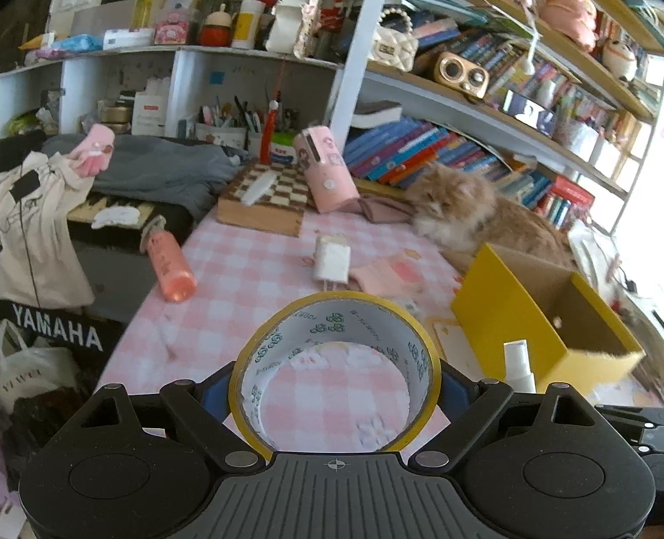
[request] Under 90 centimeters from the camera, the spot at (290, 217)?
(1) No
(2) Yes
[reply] 2
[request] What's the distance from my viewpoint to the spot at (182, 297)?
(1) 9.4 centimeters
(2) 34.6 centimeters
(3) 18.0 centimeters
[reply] 2
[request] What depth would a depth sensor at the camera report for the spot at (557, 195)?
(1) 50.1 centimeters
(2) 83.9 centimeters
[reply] 2
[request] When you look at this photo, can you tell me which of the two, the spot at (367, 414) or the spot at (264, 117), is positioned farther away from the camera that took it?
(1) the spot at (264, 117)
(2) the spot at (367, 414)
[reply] 1
